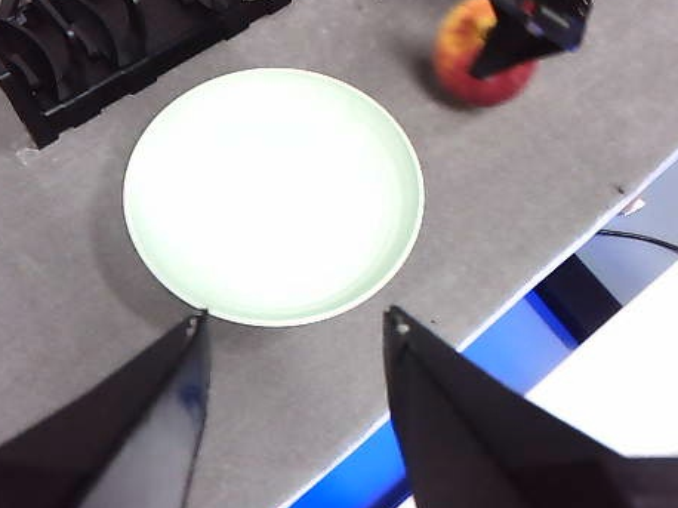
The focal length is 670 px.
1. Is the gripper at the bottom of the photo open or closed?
The gripper is open.
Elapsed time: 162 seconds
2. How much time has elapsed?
162 seconds
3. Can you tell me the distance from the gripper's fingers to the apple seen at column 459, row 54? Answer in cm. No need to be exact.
40 cm.
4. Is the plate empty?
Yes, the plate is empty.
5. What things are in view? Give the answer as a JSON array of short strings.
["pale green plate", "red and yellow apple", "black rack", "gripper fingers", "grey tabletop", "black cable", "dark object in front of the apple"]
